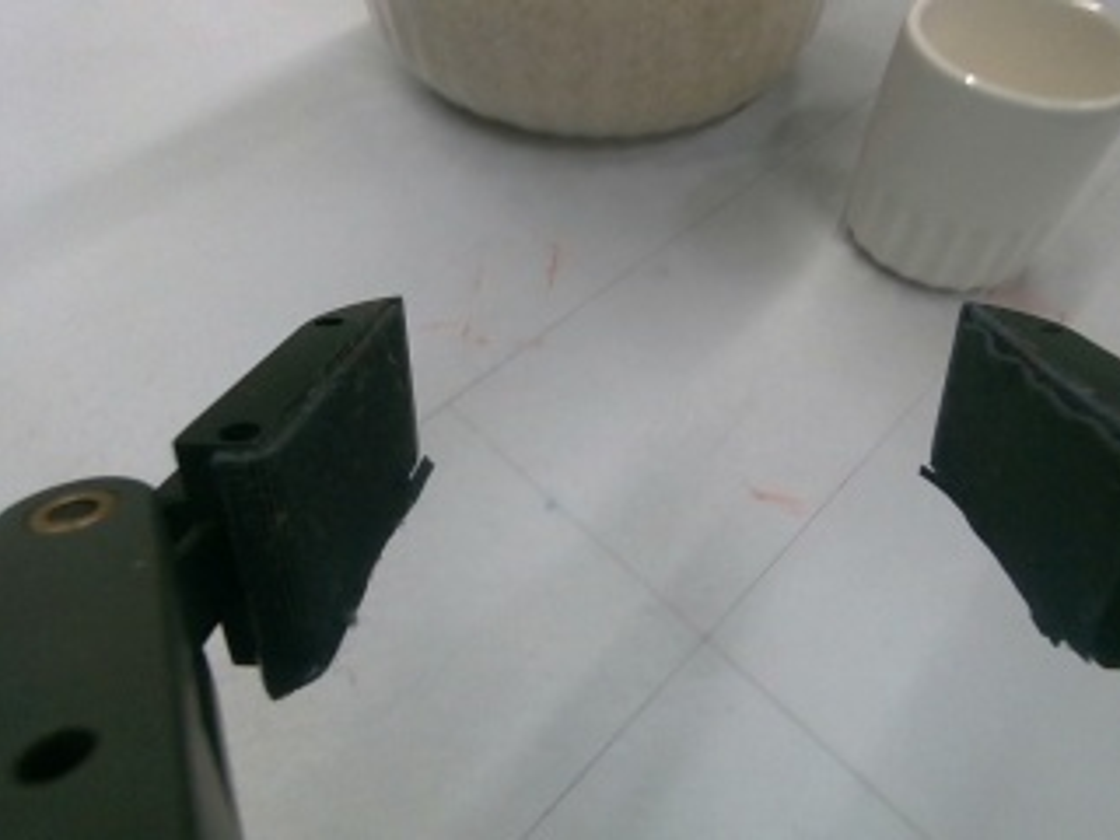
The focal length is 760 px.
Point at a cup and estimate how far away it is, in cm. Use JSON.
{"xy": [1044, 64], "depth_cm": 22.2}
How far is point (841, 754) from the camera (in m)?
0.16
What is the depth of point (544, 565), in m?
0.18
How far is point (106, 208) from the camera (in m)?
0.24
